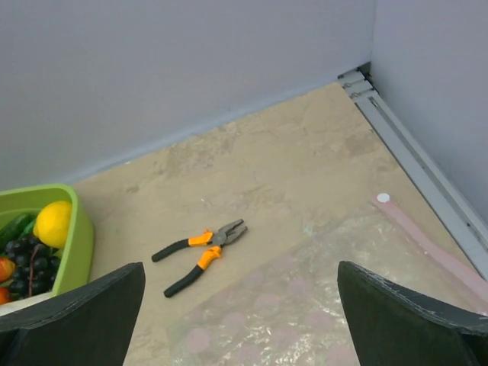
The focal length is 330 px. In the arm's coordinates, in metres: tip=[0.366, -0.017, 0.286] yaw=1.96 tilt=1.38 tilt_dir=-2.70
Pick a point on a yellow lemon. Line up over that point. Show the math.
Yellow lemon: pixel (55, 216)
Going straight down, the gripper lands at: (308, 364)
Error right in the picture ≈ -0.324 m
Error up in the picture ≈ 0.190 m
Picture right, in the arm's axes = (cos(yaw), sin(yaw)) = (cos(1.96), sin(1.96)) = (-0.379, 0.925)
Picture up, in the arm's axes = (-sin(yaw), cos(yaw)) = (-0.925, -0.379)
Move = error right · picture right + error up · picture up = -0.324 · (-0.379, 0.925) + 0.190 · (-0.925, -0.379) = (-0.053, -0.372) m
Goal = tip + move = (0.366, -0.017) + (-0.053, -0.372) = (0.313, -0.389) m
Distance to move = √((-0.053)² + (-0.372)²) = 0.376 m
Lined up before the move (within 0.02 m)? 0.376 ≥ 0.02, so no
